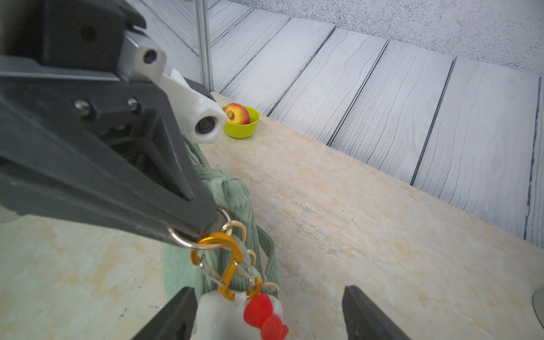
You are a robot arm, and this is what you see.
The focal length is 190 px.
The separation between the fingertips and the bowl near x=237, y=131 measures 39.9 centimeters.
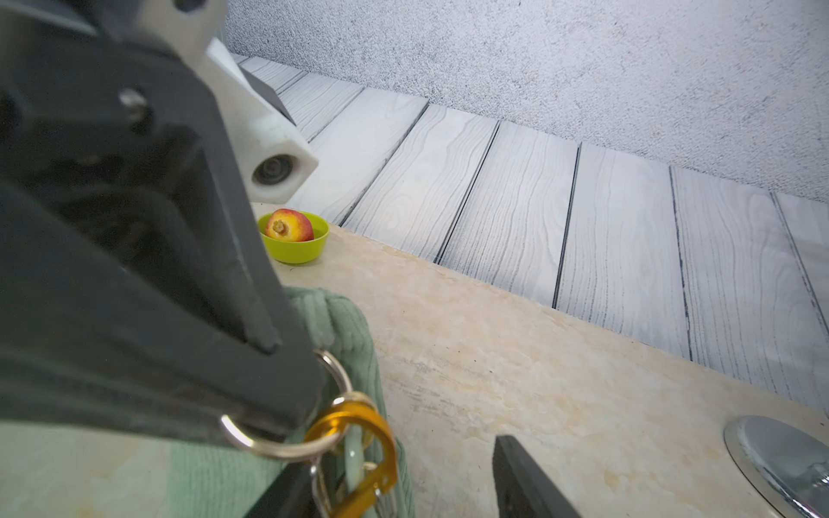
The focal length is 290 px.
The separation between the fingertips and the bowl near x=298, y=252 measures 36.8 centimeters.
